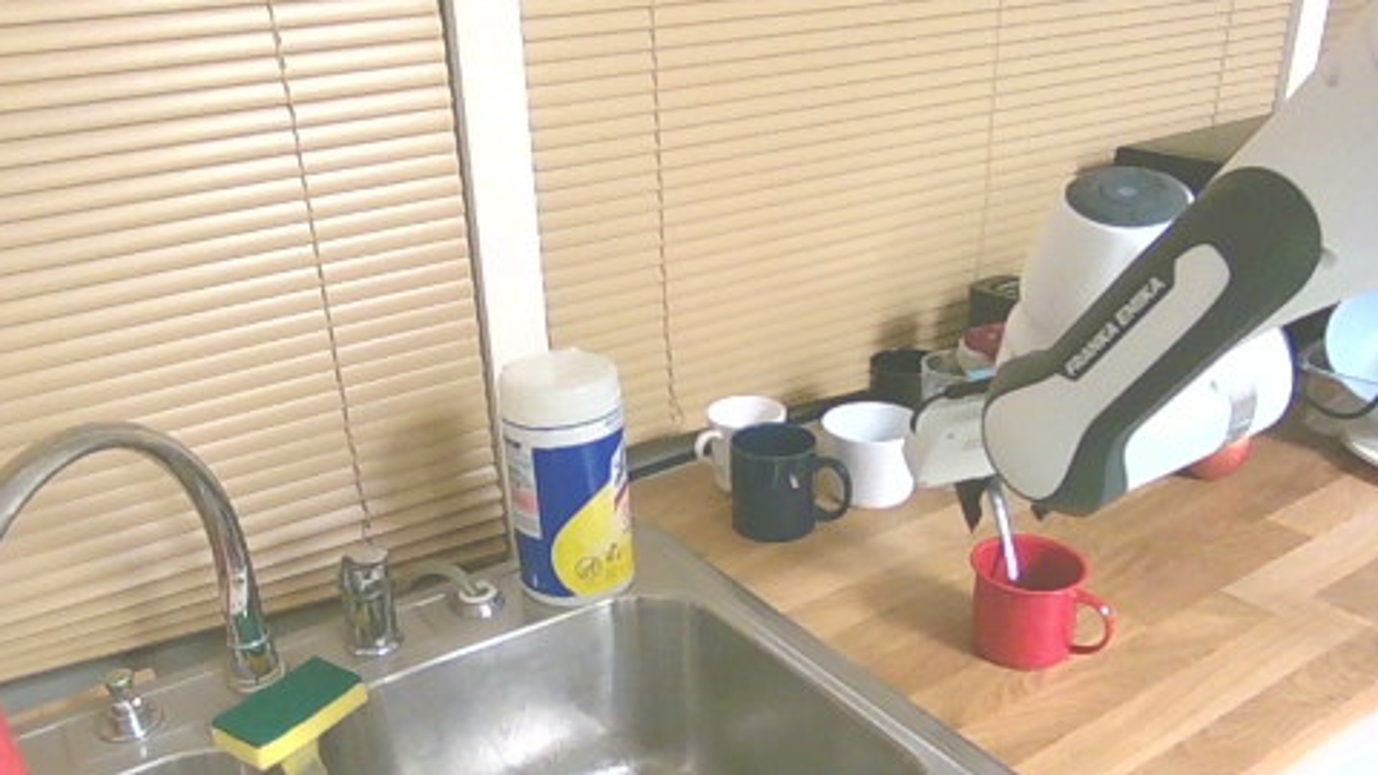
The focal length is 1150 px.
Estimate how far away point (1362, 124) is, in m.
0.462
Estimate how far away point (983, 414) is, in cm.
80.4
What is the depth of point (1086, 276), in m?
0.684
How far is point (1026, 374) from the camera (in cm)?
64.6
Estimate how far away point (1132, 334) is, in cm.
56.5
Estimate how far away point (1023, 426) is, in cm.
64.7
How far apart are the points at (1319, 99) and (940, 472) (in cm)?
40.2
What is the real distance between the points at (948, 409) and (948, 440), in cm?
2.3
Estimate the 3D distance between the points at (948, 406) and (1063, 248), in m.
0.155
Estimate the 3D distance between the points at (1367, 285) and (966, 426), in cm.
32.4
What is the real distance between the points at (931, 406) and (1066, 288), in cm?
13.7
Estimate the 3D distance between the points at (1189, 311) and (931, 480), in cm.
33.1
